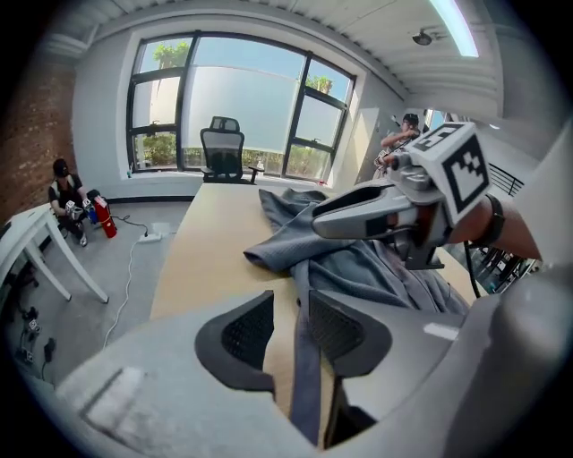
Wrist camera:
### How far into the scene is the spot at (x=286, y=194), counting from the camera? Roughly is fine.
I'd estimate 18 inches.

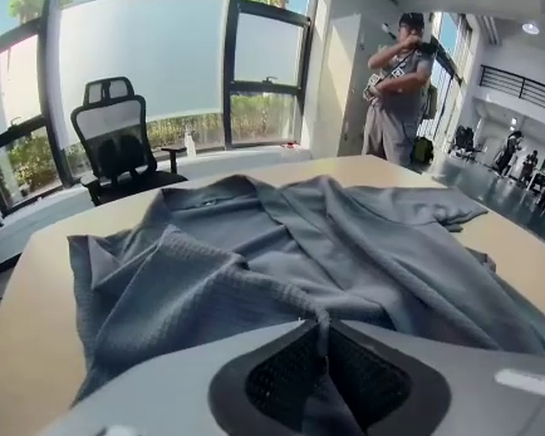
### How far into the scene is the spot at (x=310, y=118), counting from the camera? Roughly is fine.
I'd estimate 79 inches.

